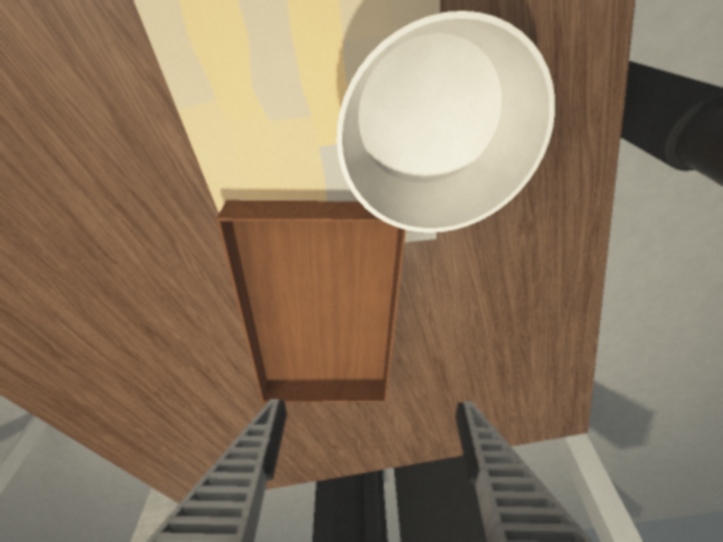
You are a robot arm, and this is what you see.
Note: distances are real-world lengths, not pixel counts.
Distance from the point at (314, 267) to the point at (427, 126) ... 25 cm
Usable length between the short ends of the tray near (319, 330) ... 38 cm
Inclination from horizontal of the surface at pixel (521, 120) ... 76°
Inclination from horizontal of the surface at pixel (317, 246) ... 0°
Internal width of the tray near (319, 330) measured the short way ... 22 cm
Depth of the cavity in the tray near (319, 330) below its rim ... 4 cm
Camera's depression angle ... 52°
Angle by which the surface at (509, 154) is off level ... 76°
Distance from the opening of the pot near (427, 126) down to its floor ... 8 cm
